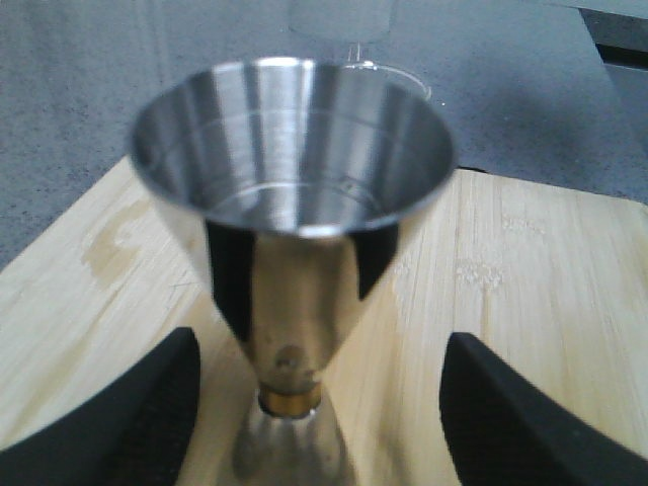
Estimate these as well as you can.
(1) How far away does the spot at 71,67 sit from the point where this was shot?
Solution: Roughly 15 inches.
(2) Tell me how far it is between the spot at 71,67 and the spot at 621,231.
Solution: My estimate is 15 inches.
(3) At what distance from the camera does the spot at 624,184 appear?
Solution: It's roughly 13 inches from the lens.
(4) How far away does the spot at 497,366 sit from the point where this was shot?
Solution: The camera is 4 inches from the spot at 497,366.
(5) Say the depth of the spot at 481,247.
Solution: Roughly 9 inches.
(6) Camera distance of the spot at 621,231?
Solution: Close to 10 inches.
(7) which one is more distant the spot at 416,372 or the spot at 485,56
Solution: The spot at 485,56 is the more distant one.
